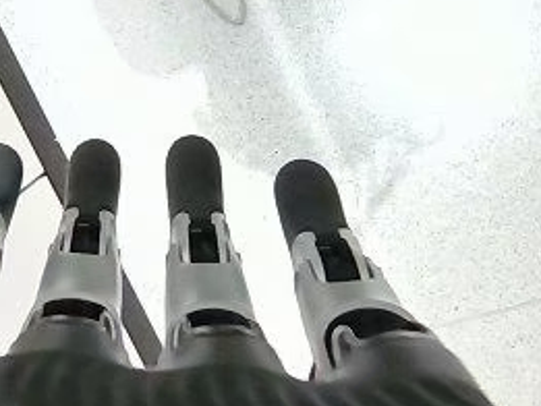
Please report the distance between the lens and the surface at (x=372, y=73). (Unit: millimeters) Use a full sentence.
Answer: The surface at (x=372, y=73) appears at a camera distance of 580 mm.
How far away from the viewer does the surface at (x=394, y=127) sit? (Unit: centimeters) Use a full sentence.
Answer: The camera is separated from the surface at (x=394, y=127) by 59.2 cm.
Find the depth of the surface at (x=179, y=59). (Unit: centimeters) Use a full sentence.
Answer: The surface at (x=179, y=59) sits 58.5 cm from the camera.
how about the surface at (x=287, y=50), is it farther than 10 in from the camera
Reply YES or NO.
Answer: YES
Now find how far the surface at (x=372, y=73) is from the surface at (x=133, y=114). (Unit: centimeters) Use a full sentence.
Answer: The surface at (x=372, y=73) lies at a distance from the surface at (x=133, y=114) of about 21.8 cm.
